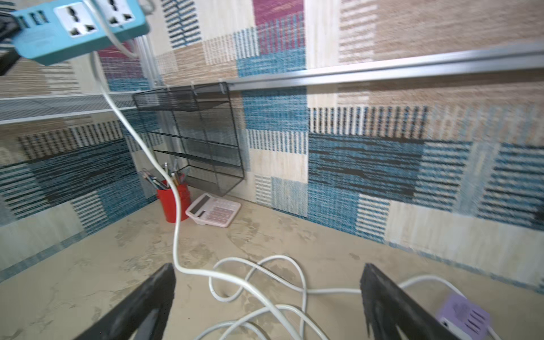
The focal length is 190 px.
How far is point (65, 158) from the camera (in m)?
0.600
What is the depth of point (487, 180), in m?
0.354
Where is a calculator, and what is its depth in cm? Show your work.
Pixel: (210, 210)
Opposite edges: (190, 204), (233, 217)
Span in pixels = sqrt((233 - 190)**2 + (217 - 204)**2) = 45 px
True span ~ 15.2 cm
Depth = focal length * true span / span in pixels = 190 * 15.2 / 45 = 64.2 cm
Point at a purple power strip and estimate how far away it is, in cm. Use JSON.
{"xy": [461, 316], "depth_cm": 30.0}
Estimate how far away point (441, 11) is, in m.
0.311
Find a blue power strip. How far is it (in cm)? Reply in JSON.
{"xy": [61, 33], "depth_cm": 25.2}
